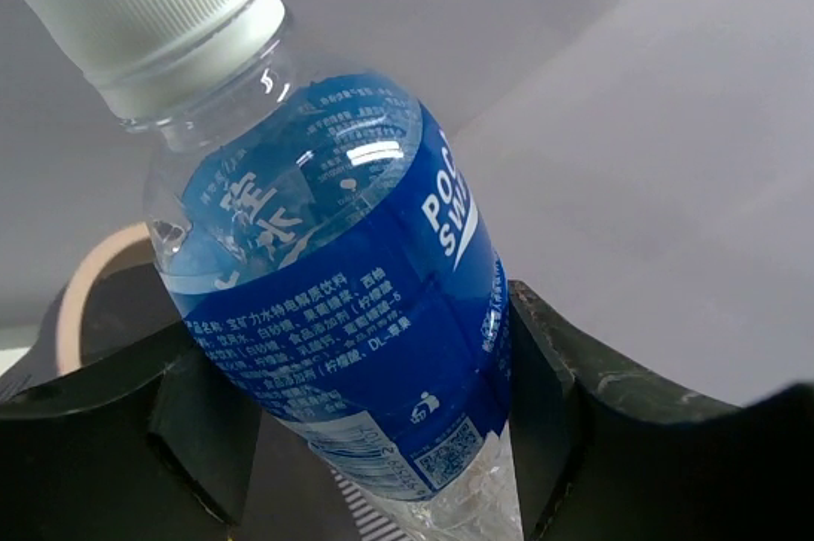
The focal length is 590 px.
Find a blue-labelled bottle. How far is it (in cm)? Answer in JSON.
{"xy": [332, 268], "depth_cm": 8.7}
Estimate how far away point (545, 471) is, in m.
0.093
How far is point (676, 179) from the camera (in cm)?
58.1
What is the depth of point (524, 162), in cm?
64.6
